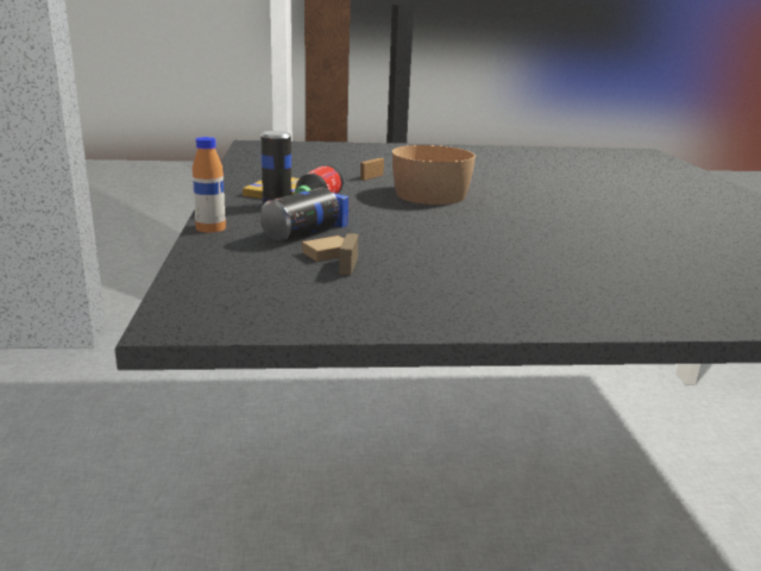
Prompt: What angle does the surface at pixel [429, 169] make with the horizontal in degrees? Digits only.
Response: 87

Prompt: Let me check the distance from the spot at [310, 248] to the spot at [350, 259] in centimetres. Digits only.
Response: 8.8

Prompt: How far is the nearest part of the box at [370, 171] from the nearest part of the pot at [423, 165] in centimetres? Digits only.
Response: 9.2

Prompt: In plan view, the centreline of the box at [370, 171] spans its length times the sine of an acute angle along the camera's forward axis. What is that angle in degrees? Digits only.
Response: 53

